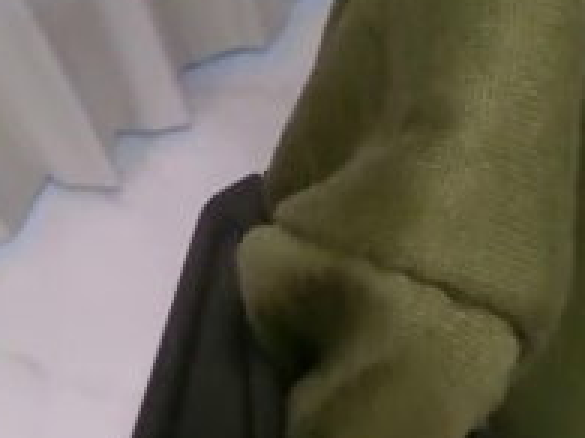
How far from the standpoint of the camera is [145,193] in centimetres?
162.1

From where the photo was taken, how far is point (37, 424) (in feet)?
4.549

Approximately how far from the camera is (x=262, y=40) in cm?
175.4

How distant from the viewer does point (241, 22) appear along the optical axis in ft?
5.607

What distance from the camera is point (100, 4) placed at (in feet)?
4.812

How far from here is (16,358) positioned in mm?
1460

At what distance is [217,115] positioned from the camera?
67.02 inches

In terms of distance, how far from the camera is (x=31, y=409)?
4.596 feet
